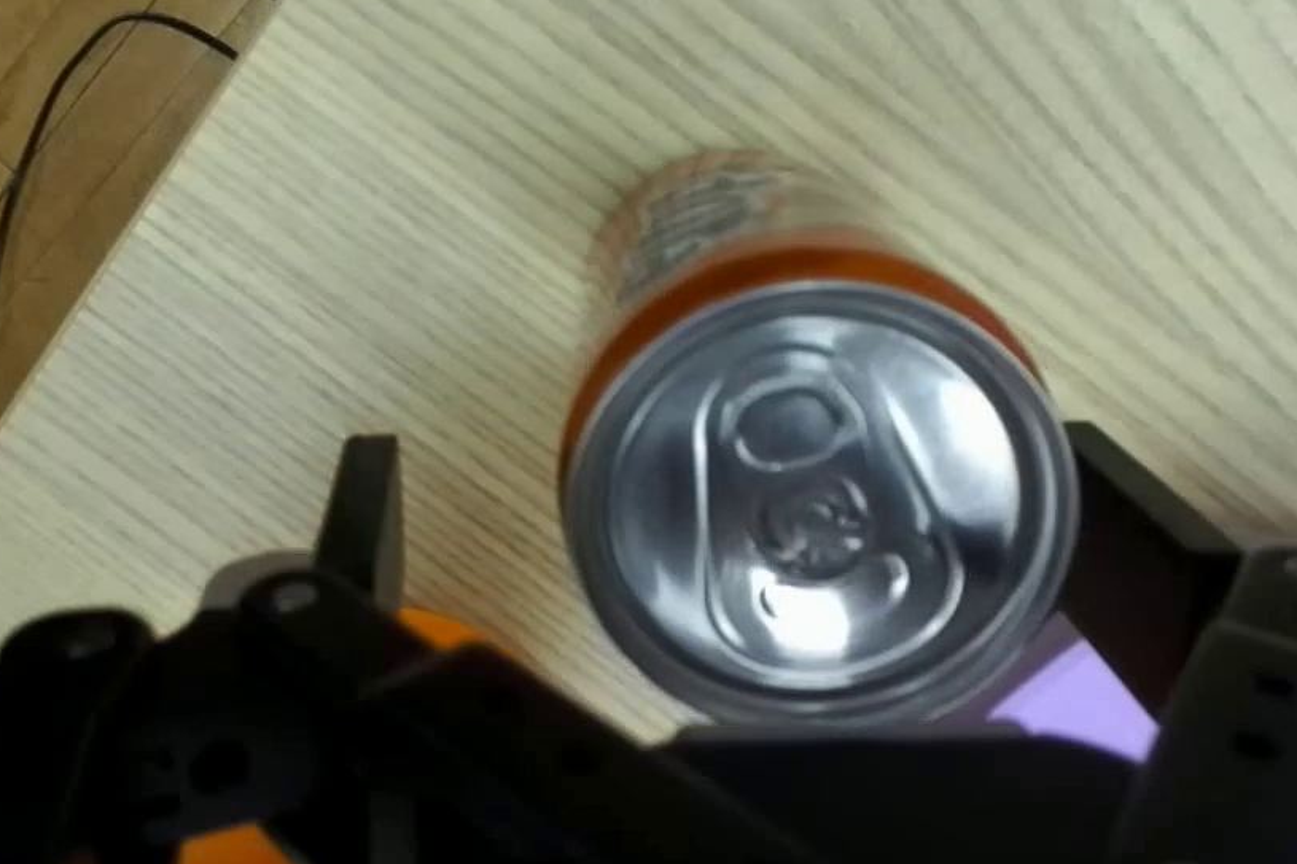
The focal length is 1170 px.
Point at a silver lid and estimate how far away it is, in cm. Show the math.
Pixel: (821, 502)
Opposite edges: (565, 502), (1074, 502)
Size in the image = 1074 − 565 = 509 px
True size ≈ 5.5 cm
Distance from the camera = focal length × true size ÷ size in the image = 1170 × 5.5 ÷ 509 = 12.6 cm
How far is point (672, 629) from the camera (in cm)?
13.1
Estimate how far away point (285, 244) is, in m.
0.236
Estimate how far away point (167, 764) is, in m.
0.111
